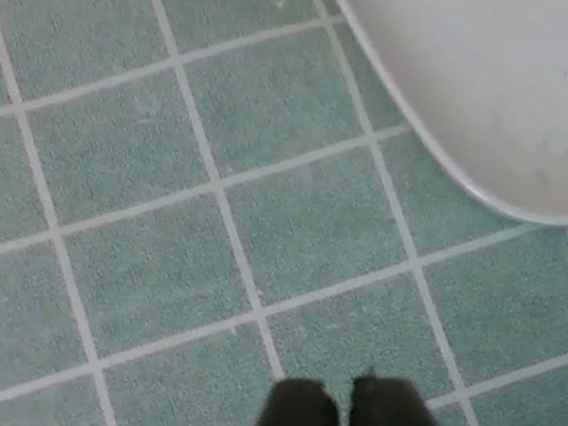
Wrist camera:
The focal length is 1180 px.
Prompt: Where along the depth axis is the spot at (x=158, y=300), counting from the camera? No need to be exact.
Response: 33 cm

Prompt: i need the depth for the spot at (x=243, y=145)
No need to be exact.
Response: 34 cm

Prompt: What's the distance to the spot at (x=70, y=247) from the camera position? No need to be exact.
Response: 33 cm

